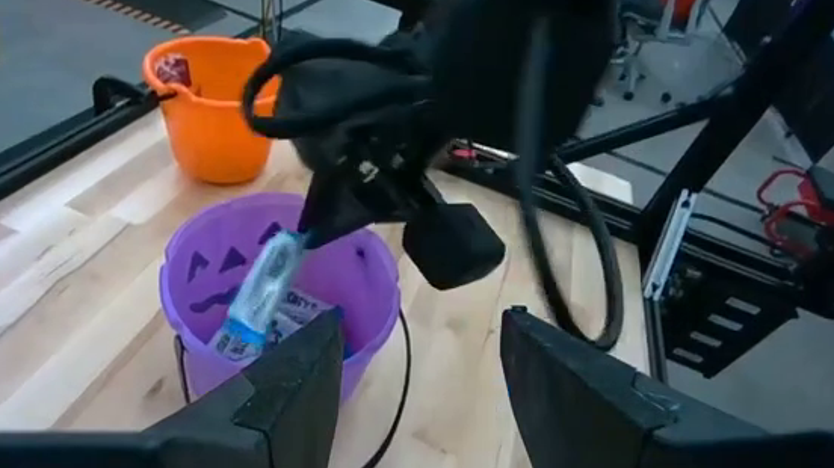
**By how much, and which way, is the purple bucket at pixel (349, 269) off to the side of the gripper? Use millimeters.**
37 mm to the left.

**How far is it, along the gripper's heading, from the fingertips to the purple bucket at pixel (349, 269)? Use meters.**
About 0.310 m, forward only.

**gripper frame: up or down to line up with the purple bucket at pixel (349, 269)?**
Move the gripper down.

